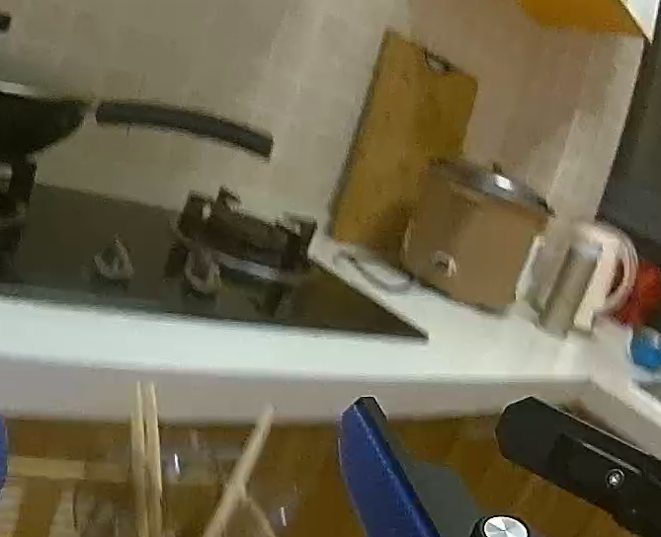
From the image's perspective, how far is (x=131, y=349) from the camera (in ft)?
1.458

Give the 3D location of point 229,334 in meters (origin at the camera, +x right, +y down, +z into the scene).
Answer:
(-0.093, 0.062, 0.560)

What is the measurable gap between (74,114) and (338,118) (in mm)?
740

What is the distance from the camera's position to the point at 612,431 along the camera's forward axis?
36.06 inches

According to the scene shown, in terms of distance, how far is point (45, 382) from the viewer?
388 millimetres

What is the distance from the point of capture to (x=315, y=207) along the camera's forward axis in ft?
4.138

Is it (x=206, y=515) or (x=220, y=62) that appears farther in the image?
(x=220, y=62)

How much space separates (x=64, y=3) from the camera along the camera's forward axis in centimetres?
81.1

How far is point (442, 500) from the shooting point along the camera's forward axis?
95mm

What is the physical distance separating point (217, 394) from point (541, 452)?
0.364 meters

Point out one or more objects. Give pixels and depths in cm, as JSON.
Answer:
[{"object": "rice cooker", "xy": [472, 228], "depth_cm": 109.1}]

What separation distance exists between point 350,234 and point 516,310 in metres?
0.389

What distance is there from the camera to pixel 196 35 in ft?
3.172

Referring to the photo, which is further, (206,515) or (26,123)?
(26,123)

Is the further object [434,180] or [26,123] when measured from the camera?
[434,180]

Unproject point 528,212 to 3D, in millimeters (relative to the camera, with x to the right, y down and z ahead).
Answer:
(372, -100, 1086)

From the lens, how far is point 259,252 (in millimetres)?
803

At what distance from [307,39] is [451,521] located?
111.7cm
